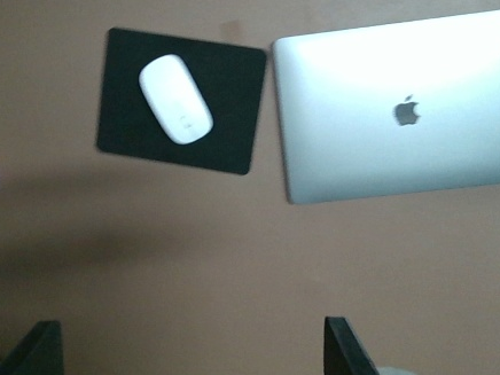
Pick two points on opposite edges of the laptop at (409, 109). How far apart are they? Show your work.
Real size ≈ 20.8 cm
Edges: (400, 23), (418, 191)
Apparent size = √((418 - 400)² + (191 - 23)²) = 169 px
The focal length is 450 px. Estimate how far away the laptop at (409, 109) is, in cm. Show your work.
Distance from the camera = focal length × real size / apparent size = 450 × 20.8 / 169 = 55.4 cm
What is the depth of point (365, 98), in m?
0.546
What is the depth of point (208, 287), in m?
0.607
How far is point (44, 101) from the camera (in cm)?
57.7
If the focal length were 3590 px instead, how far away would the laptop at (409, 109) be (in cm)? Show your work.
Distance from the camera = focal length × real size / apparent size = 3590 × 20.8 / 169 = 441.8 cm
